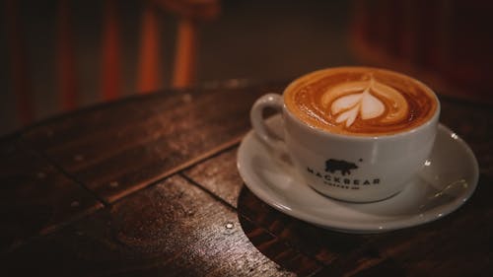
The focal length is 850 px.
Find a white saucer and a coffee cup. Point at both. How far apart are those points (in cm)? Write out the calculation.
White saucer: at (362, 218), depth ≈ 53.4 cm
Coffee cup: at (353, 130), depth ≈ 52.7 cm
Gap in the image plane ≈ 5.5 cm
Depth gap = 53.4 - 52.7 = 0.7 cm
Straight-line distance = √(gap in the image plane² + depth gap²) = √(5.5² + 0.7²) = 5.5 cm
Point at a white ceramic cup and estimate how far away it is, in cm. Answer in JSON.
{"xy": [347, 153], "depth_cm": 52.3}
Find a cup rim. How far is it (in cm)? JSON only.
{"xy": [365, 137], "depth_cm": 51.5}
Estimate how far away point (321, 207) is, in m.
0.545
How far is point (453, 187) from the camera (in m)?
0.552
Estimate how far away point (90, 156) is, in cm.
62.5
